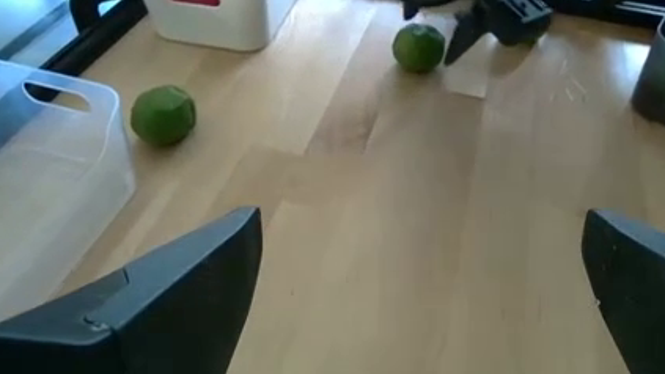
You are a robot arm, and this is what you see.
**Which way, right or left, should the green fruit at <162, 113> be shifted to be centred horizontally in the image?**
right

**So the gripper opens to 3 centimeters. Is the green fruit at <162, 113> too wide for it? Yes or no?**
yes

